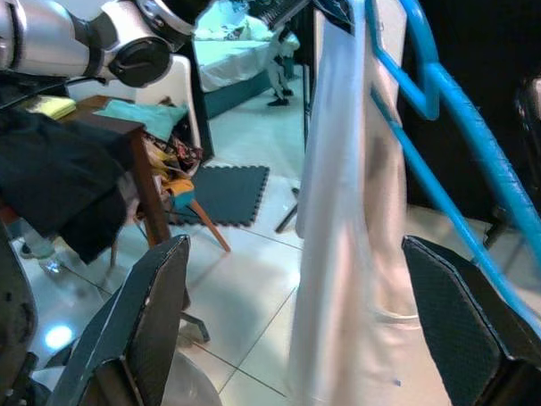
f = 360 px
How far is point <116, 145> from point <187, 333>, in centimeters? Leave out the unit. 65.4
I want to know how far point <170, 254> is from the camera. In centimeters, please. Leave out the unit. 9.6
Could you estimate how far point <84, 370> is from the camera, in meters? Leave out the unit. 0.064
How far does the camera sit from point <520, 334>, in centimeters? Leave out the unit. 6.9
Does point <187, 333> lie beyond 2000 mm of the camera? No
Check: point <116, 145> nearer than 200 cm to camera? Yes
